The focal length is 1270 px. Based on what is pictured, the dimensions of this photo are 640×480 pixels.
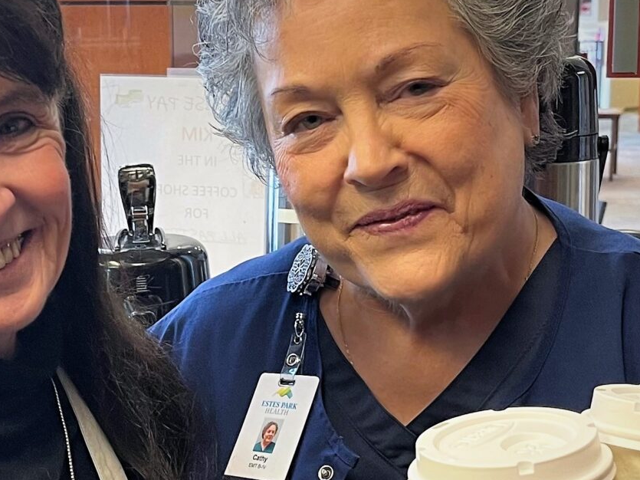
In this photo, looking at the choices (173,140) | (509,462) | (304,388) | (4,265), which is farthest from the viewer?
(173,140)

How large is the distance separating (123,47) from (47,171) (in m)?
2.24

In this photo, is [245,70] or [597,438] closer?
[597,438]

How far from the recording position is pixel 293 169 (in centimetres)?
144

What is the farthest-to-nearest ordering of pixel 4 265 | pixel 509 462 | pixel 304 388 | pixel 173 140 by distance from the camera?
pixel 173 140
pixel 304 388
pixel 4 265
pixel 509 462

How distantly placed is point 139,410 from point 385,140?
41 cm

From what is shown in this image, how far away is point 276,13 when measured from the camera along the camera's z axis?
1459 millimetres

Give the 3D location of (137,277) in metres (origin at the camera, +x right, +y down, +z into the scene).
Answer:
(-0.32, 0.07, 2.23)

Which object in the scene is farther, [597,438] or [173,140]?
[173,140]

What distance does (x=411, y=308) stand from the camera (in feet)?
4.84

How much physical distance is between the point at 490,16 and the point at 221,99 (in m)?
0.37

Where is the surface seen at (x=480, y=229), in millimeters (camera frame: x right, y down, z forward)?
(177, -11, 1423)

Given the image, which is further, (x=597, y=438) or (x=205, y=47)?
(x=205, y=47)

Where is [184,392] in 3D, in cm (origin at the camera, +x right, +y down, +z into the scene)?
(-16, 18, 152)

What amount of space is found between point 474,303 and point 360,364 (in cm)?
15

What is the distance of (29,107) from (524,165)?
598 mm

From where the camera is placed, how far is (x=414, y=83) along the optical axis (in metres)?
1.42

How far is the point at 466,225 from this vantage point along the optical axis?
4.66 ft

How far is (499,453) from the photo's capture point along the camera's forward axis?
2.99 ft

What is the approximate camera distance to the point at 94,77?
3.37 meters

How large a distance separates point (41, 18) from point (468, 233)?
51cm

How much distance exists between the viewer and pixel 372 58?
1.40 meters

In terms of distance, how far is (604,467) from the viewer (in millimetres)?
920
